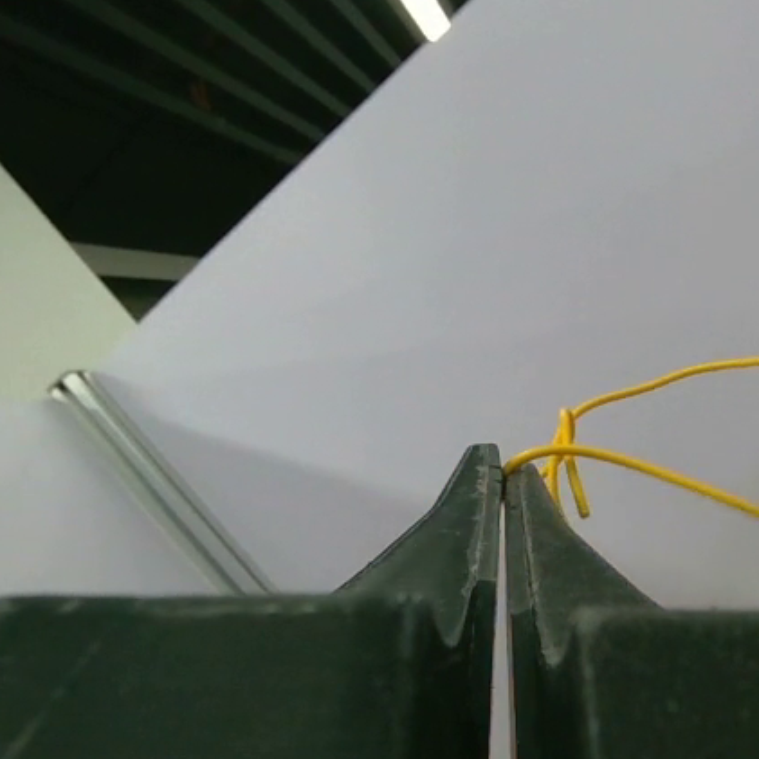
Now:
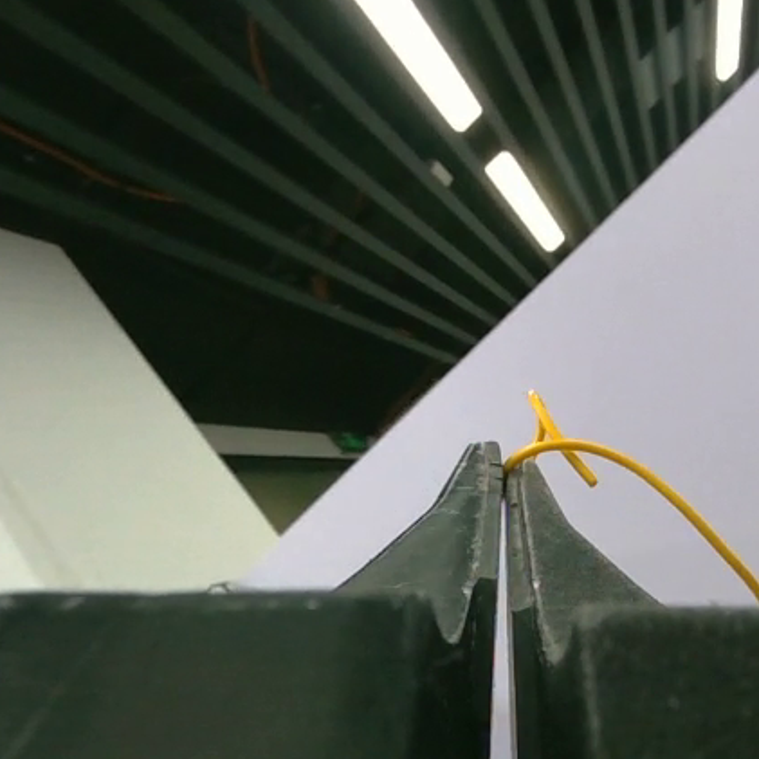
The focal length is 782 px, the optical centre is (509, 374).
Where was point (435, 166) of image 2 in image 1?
out of view
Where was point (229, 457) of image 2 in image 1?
[109, 279]
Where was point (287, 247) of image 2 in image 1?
[159, 46]
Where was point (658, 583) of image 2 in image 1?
[523, 367]
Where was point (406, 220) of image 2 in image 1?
[294, 24]
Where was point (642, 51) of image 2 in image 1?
out of view
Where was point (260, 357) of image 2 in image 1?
[137, 172]
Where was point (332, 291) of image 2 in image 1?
[214, 101]
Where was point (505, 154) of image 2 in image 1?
out of view
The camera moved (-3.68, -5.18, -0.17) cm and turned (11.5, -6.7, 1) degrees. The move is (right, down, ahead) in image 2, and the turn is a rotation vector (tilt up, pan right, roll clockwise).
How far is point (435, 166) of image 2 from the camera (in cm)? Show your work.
Match in image 1: out of view, so can't triangulate
Estimated depth ≈ 254.7 cm
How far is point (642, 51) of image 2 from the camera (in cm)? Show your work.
Match in image 1: out of view, so can't triangulate
Estimated depth ≈ 294.8 cm
